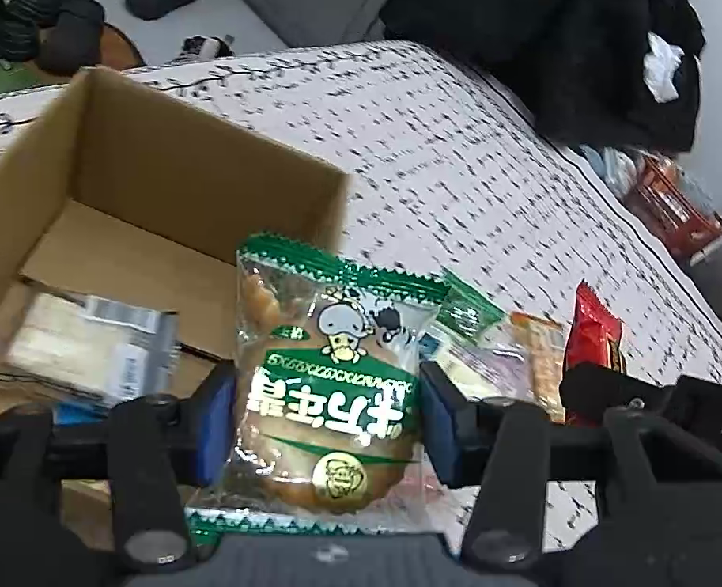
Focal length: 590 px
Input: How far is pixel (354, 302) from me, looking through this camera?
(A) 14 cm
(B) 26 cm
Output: (A)
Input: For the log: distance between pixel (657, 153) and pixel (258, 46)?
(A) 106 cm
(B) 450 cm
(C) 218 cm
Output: (A)
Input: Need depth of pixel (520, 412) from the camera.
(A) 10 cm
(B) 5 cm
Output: (A)
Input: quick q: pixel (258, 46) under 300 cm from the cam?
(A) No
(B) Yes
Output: (B)
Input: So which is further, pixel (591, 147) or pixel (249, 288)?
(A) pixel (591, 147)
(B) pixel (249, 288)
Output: (A)
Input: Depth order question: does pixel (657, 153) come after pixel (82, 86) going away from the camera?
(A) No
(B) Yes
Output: (B)
